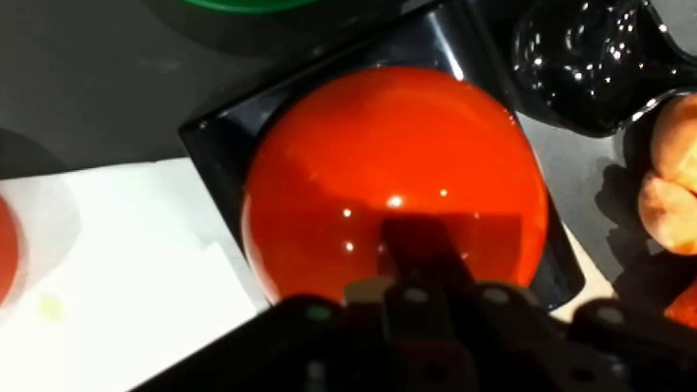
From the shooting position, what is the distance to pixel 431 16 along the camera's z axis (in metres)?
0.203

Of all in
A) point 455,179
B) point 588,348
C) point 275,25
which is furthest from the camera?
point 275,25

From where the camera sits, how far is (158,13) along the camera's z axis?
272 millimetres

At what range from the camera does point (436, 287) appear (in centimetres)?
13.2

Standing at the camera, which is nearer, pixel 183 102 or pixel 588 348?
pixel 588 348

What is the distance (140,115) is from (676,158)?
0.209 m

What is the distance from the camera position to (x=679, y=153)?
27.0 cm

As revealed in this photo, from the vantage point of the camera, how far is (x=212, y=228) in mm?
294

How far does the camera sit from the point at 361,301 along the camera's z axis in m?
0.137

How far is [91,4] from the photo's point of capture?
0.883ft

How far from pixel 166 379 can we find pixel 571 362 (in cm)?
5.9

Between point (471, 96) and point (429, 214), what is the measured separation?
1.53 inches

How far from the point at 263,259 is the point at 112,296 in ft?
0.442

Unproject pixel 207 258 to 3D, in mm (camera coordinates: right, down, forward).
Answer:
(-61, 27, 297)

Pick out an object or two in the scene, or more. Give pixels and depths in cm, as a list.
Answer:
- orange button [383,158]: 17.7 cm

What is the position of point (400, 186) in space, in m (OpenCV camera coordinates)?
(0.013, -0.002, 0.175)

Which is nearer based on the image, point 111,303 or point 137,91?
point 137,91

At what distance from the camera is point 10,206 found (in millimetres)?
286
